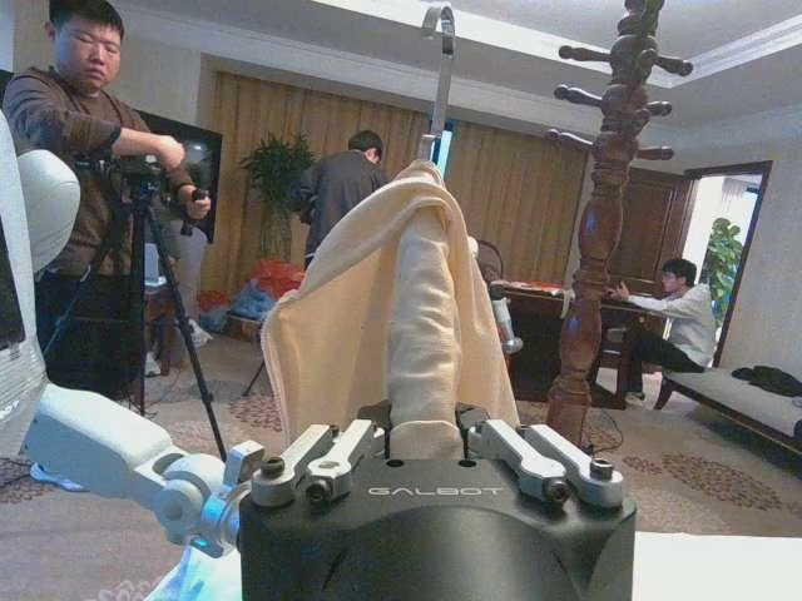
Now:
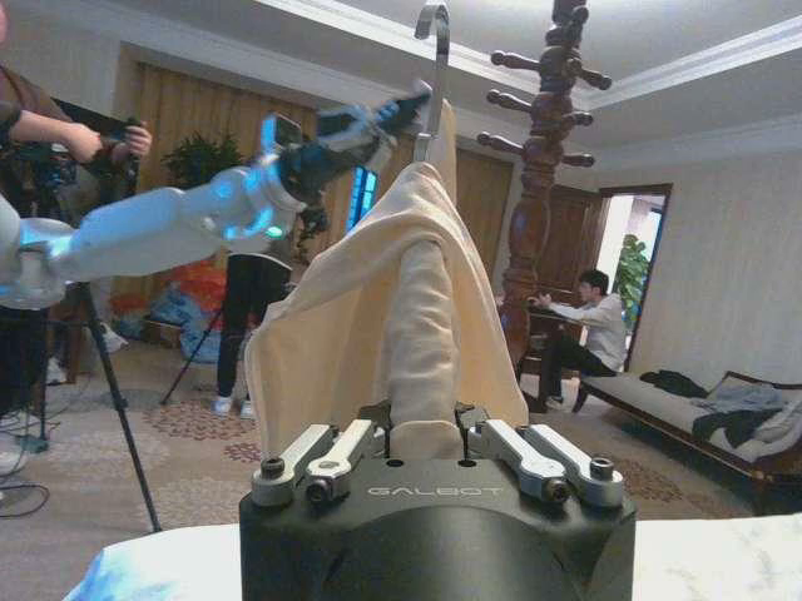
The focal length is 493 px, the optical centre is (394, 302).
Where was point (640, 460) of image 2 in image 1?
[733, 463]
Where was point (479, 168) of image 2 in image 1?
[551, 155]
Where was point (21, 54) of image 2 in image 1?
[118, 74]
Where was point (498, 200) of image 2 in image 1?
[572, 188]
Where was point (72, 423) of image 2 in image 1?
[166, 413]
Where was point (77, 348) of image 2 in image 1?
[168, 343]
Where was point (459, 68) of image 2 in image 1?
[529, 53]
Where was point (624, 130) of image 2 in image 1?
[714, 106]
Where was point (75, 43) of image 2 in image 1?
[162, 59]
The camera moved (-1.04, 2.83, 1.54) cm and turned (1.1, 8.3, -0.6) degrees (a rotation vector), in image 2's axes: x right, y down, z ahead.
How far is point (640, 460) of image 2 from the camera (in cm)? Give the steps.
Match in image 1: (733, 463)
Lens distortion: small
Corrected for the turn = (733, 463) rotated by (-1.1, -8.3, 0.6) degrees = (637, 463)
Shift in x = 637 − 640 = -3 px, too small to triangulate
Depth by eye ≈ 324.2 cm
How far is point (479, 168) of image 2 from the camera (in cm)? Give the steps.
Match in image 1: (551, 155)
Lens distortion: small
Corrected for the turn = (551, 155) rotated by (-1.1, -8.3, 0.6) degrees = (476, 171)
Shift in x = 476 − 479 = -3 px, too small to triangulate
Depth by eye ≈ 551.8 cm
